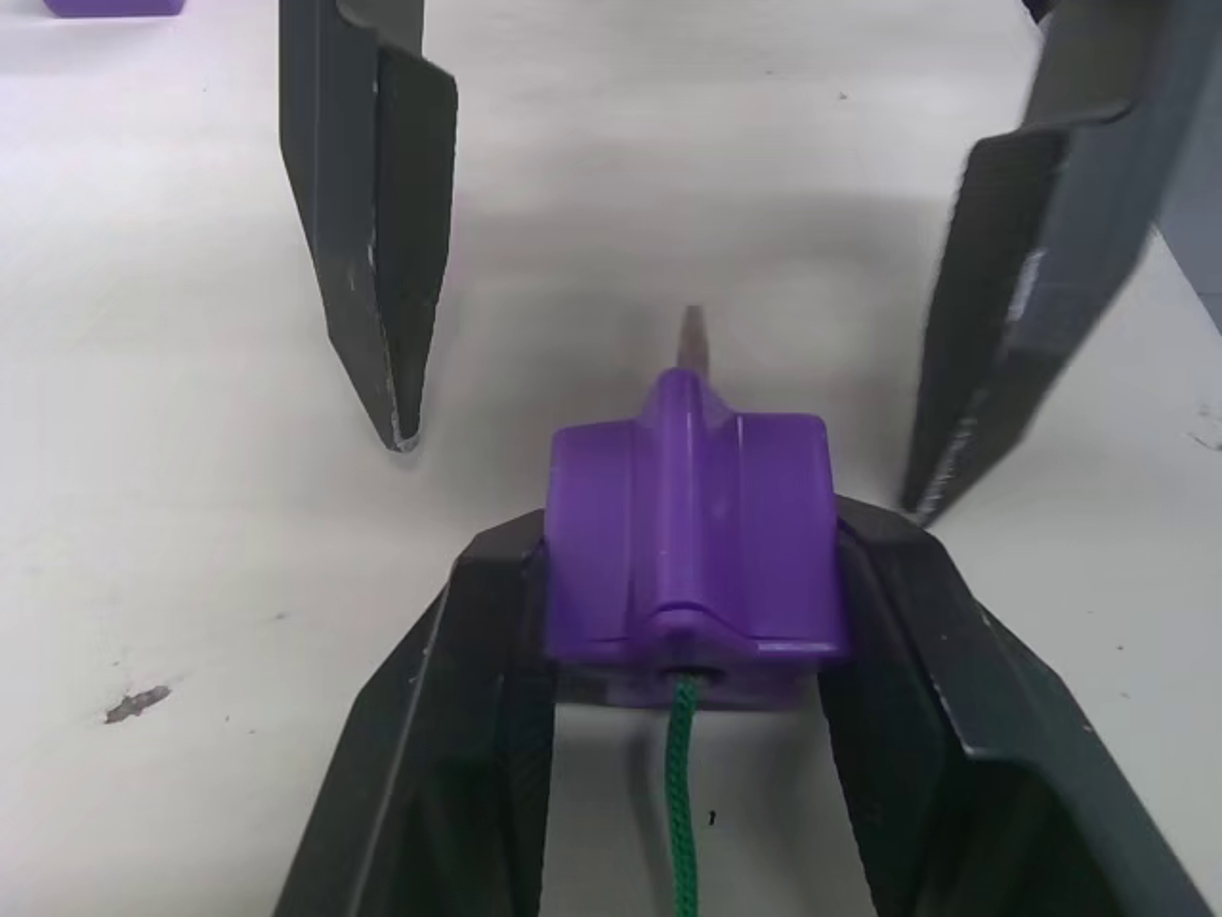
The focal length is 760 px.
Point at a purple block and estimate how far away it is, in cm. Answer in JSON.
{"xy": [692, 543], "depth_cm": 7.2}
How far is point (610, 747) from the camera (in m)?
0.088
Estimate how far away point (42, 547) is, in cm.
10.1
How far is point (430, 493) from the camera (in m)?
0.105
